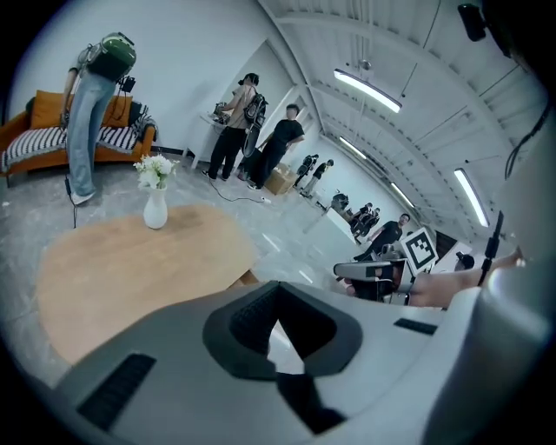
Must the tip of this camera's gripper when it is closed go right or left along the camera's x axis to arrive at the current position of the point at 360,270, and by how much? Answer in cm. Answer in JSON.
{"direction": "right", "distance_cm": 14.2}

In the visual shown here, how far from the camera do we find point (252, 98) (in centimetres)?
131.7

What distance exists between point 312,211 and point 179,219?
3.89 metres

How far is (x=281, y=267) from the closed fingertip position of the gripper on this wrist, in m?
1.42

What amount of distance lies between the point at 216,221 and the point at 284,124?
2225 millimetres

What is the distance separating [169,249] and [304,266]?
5.241 feet

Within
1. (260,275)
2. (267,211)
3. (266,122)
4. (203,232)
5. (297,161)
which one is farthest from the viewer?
(297,161)

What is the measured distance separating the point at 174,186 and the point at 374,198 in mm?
5727

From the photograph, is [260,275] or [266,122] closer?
[260,275]

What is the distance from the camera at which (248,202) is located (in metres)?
2.08

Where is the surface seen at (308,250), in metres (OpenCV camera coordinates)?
(0.524, 0.512, 2.102)

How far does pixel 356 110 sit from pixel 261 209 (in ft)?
9.71

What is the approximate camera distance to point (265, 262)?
136.0 centimetres

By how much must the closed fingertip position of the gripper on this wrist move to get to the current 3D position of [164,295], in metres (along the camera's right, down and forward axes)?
(-0.375, 0.196, 0.204)

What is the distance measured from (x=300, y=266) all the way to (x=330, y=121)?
4687 mm

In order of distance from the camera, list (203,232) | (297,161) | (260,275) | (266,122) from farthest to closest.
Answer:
1. (297,161)
2. (266,122)
3. (260,275)
4. (203,232)

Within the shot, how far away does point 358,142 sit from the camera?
3535mm

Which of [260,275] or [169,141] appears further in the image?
[169,141]

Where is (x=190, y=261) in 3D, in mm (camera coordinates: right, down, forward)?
(-350, 168, 464)

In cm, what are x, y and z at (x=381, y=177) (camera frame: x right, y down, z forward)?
(389.8, -156.9, 401.1)

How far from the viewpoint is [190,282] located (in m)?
0.41

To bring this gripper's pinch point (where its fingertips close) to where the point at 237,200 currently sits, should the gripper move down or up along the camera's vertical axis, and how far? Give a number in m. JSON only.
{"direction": "up", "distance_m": 0.348}

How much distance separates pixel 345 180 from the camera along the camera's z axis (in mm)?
4546

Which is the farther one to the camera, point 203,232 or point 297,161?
point 297,161

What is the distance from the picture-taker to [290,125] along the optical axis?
2.02 m

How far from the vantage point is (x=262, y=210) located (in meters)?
2.17

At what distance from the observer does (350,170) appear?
4.37 meters
